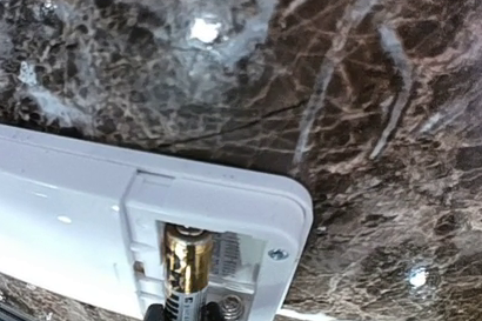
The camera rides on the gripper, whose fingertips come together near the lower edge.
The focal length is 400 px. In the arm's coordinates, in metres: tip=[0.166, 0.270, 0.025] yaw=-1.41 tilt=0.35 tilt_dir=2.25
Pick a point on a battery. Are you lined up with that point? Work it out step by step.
Battery: pixel (188, 246)
Going straight down, the gripper lands at: (183, 319)
Error right in the picture ≈ 0.001 m
Error up in the picture ≈ 0.030 m
Picture right, in the arm's axes = (cos(yaw), sin(yaw)) = (cos(-1.41), sin(-1.41)) = (0.160, -0.987)
Picture up, in the arm's axes = (-sin(yaw), cos(yaw)) = (0.987, 0.160)
Move = error right * picture right + error up * picture up = 0.001 * (0.160, -0.987) + 0.030 * (0.987, 0.160) = (0.030, 0.004) m
New position = tip + move = (0.166, 0.270) + (0.030, 0.004) = (0.196, 0.274) m
Length of the move = sqrt(0.030^2 + 0.004^2) = 0.030 m
Lined up (within 0.02 m)? 0.030 >= 0.02, so no
